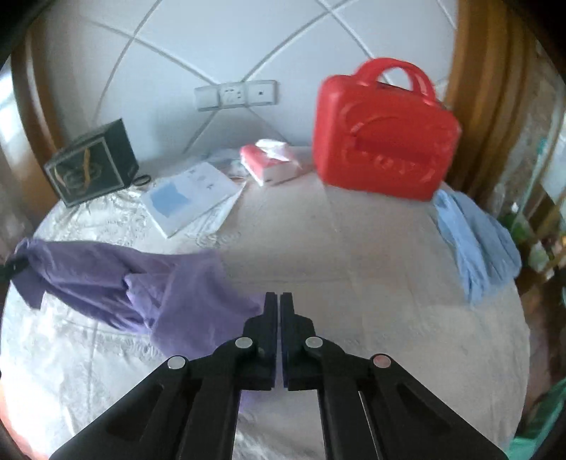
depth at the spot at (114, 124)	38 cm
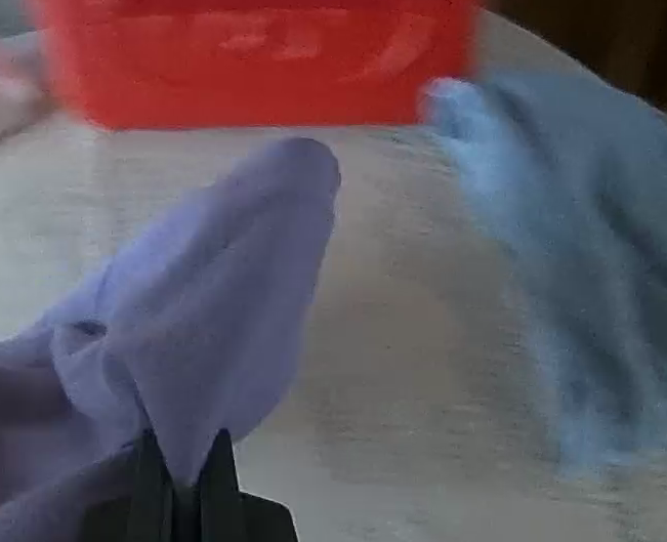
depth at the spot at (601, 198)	36 cm
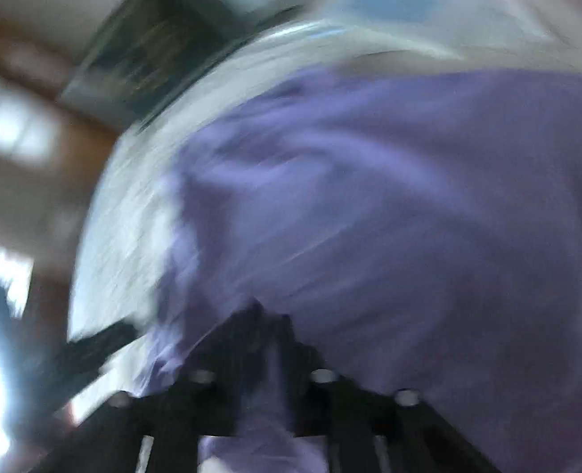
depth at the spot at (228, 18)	26 cm
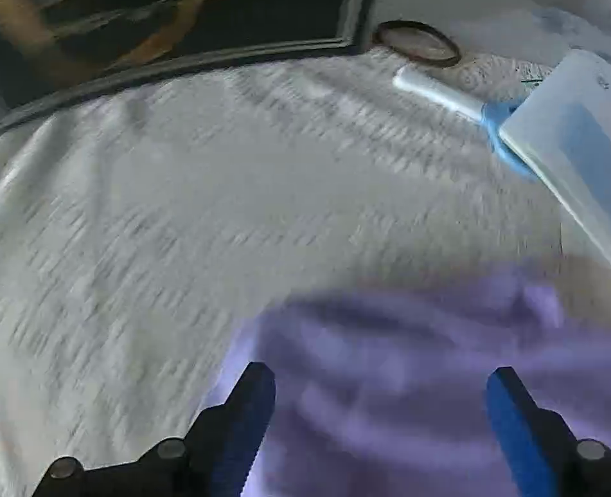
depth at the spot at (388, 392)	18 cm
